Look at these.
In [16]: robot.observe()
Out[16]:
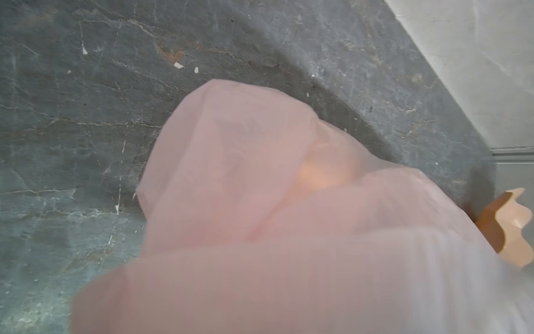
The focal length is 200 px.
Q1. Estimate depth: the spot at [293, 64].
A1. 21.8cm

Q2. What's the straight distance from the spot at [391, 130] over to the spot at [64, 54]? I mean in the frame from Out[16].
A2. 38.0cm

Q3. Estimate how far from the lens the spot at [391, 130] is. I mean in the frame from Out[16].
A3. 31.1cm

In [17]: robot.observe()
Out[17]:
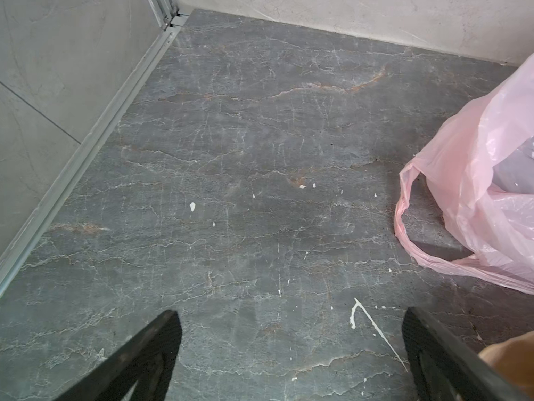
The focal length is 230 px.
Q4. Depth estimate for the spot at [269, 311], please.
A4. 23.3cm

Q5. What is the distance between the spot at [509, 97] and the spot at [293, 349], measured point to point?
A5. 27.4cm

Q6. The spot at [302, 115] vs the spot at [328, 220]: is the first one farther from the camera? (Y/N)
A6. Y

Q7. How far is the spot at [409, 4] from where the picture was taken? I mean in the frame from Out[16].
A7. 32.0cm

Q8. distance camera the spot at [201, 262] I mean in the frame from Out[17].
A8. 25.9cm

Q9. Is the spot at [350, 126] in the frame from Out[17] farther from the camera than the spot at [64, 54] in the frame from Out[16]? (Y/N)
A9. Y

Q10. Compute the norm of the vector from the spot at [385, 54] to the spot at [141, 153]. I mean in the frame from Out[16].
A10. 35.7cm

